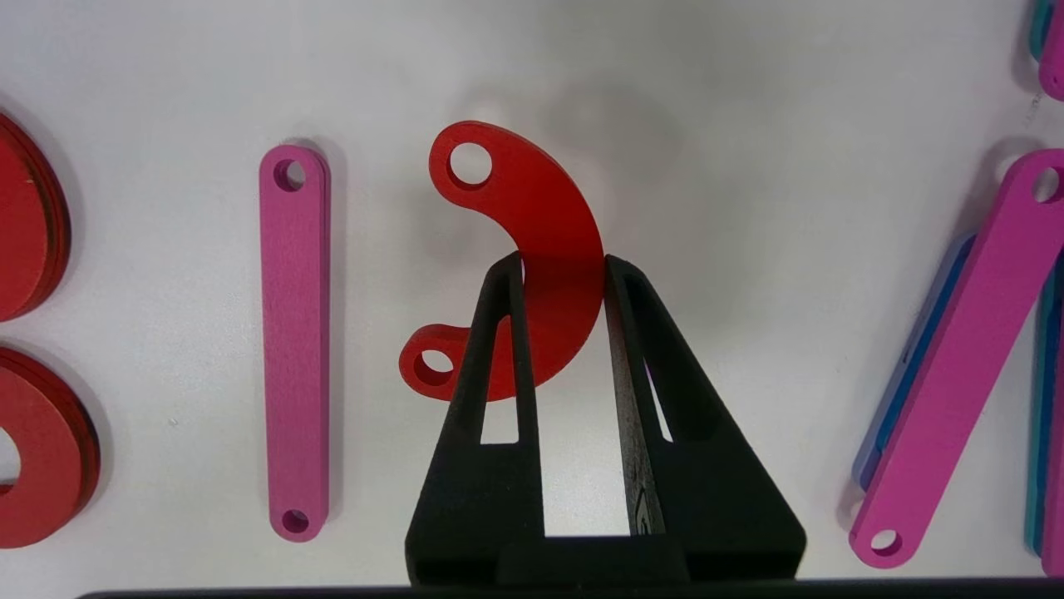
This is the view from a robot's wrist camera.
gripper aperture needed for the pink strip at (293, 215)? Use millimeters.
20 millimeters
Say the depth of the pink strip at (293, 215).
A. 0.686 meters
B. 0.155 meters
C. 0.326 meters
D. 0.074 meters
B
